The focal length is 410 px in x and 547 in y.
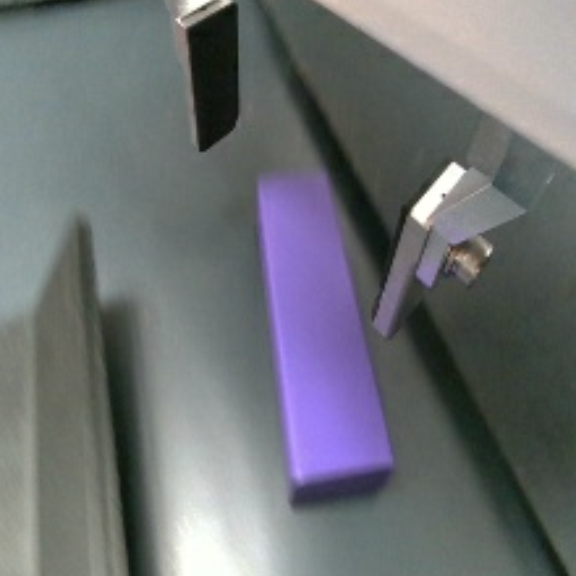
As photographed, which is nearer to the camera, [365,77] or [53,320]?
[53,320]

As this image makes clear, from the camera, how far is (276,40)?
10.84 inches

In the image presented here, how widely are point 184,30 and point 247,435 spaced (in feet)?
0.37

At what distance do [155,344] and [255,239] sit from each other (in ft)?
0.19

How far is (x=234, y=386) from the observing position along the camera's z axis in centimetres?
15.7

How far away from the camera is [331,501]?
13.9 cm

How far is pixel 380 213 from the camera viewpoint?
0.19 metres

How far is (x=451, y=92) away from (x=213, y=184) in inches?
4.49

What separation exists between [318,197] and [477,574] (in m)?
0.12

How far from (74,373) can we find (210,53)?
3.90 inches

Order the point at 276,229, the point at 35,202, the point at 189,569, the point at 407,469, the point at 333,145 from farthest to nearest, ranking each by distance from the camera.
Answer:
the point at 333,145
the point at 35,202
the point at 276,229
the point at 407,469
the point at 189,569

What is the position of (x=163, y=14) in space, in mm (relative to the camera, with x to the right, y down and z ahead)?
(-87, -145, 283)

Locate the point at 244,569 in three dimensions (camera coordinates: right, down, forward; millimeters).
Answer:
(-14, 67, 128)

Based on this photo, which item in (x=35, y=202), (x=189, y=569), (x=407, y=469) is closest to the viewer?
(x=189, y=569)

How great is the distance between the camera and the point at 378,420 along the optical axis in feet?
0.43

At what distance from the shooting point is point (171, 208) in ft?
0.65

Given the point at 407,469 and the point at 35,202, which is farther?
the point at 35,202

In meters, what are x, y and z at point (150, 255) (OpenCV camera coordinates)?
(-0.062, -0.011, 0.183)

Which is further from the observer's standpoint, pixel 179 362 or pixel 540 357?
pixel 179 362

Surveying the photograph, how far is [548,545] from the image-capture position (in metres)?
0.13

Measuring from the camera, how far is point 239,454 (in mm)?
145

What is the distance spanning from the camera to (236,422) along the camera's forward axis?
0.491 feet

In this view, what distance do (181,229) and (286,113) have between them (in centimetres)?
8.7
